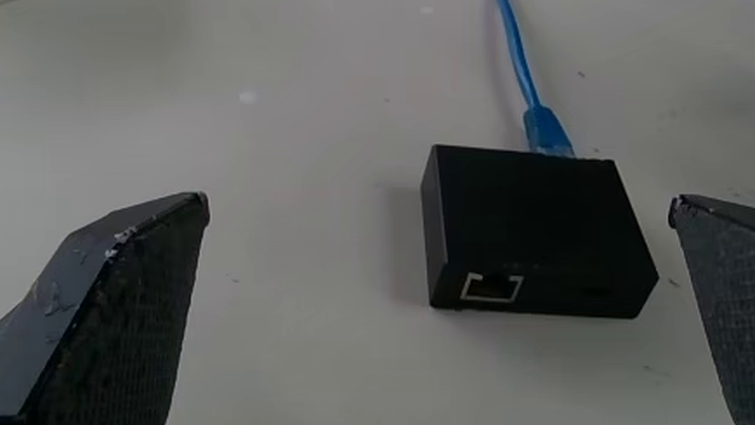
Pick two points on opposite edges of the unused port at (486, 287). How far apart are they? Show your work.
Actual size ≈ 1.3 cm
Opposite edges: (464, 286), (518, 290)
Apparent size = √((518 - 464)² + (290 - 286)²) = 54 px
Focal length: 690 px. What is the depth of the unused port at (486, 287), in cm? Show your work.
Depth = focal length · actual size / apparent size = 690 · 1.3 / 54 = 16.6 cm
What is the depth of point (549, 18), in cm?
26.8
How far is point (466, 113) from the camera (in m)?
0.220
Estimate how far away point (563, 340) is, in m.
0.162
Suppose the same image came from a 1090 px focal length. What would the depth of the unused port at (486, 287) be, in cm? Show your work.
Depth = focal length · actual size / apparent size = 1090 · 1.3 / 54 = 26.2 cm
